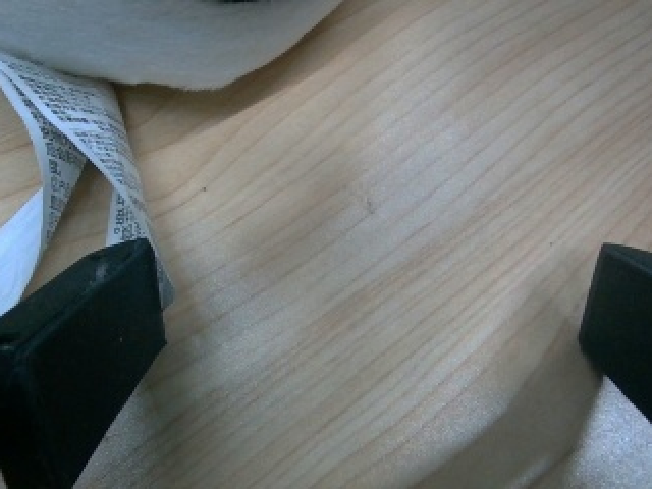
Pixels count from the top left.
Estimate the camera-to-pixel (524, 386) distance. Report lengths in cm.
9.3
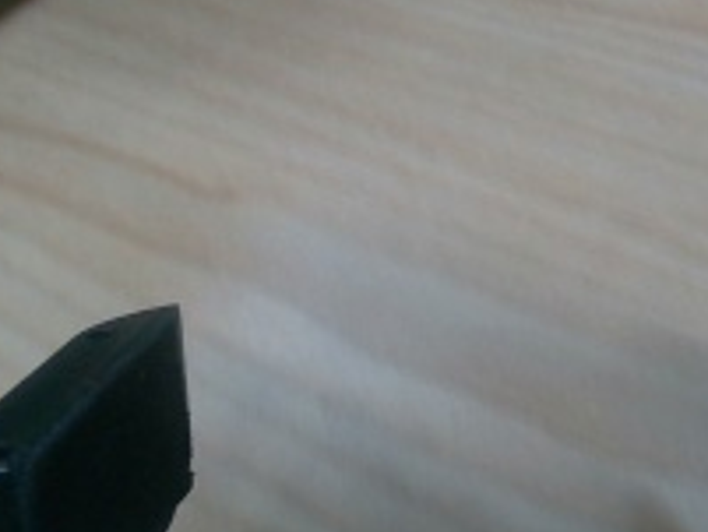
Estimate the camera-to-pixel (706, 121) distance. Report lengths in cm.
15.5
